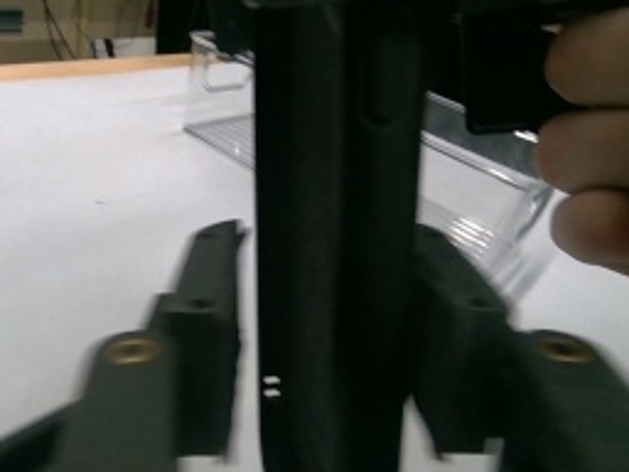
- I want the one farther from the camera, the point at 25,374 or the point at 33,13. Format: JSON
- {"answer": "point at 33,13"}
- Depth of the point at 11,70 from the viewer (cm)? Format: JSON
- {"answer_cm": 48.2}
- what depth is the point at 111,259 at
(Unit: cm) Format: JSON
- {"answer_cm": 25.2}
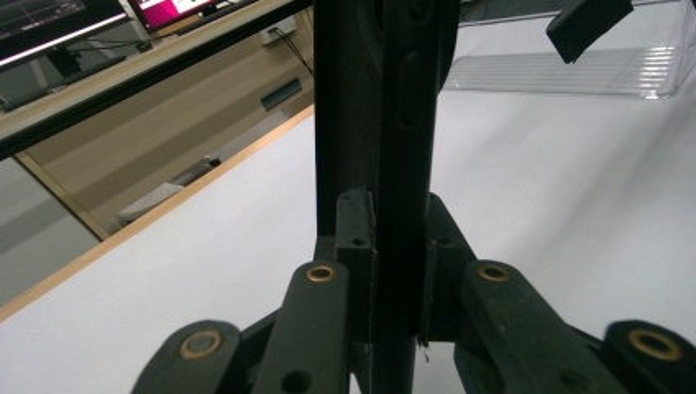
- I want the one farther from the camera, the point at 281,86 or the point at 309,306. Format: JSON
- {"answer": "point at 281,86"}
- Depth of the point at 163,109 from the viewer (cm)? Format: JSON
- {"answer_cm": 131.9}
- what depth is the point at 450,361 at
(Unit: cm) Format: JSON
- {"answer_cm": 16.7}
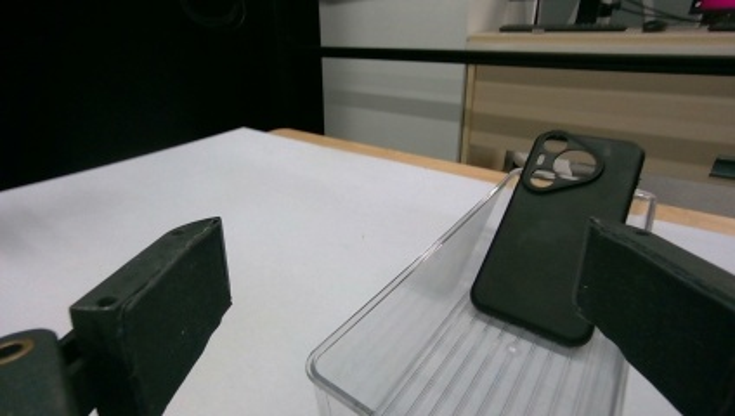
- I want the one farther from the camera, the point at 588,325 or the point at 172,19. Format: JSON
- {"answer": "point at 172,19"}
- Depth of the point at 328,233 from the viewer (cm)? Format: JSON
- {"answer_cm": 37.2}
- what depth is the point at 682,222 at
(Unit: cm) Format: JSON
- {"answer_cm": 40.5}
